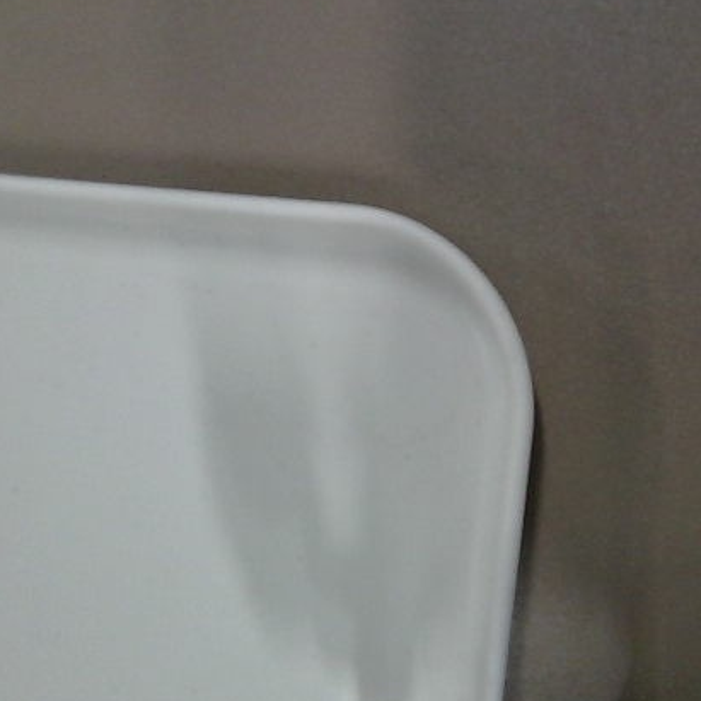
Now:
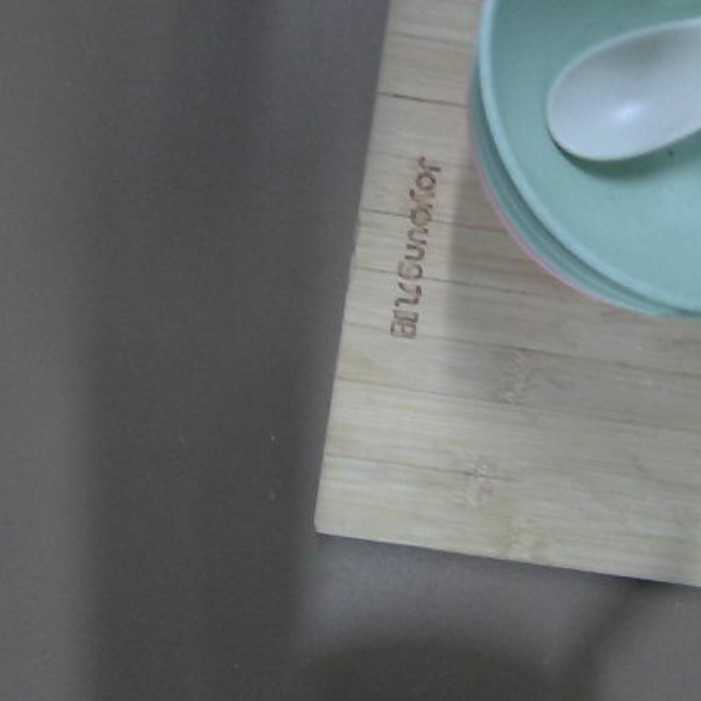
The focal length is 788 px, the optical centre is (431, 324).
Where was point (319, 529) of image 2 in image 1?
out of view
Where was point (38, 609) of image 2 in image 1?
out of view
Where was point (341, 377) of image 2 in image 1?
out of view
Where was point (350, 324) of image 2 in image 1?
out of view
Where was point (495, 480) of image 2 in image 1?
out of view
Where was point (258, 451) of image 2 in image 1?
out of view
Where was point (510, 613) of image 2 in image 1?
out of view
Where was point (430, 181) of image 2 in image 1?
out of view
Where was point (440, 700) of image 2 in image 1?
out of view
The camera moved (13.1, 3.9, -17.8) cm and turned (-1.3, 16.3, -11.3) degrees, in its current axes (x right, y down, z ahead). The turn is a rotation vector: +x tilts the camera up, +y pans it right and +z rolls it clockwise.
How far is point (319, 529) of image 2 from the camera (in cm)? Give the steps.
Match in image 1: out of view, so can't triangulate
Estimated depth ≈ 31.7 cm
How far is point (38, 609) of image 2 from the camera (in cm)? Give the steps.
Match in image 1: out of view, so can't triangulate
Estimated depth ≈ 33.5 cm
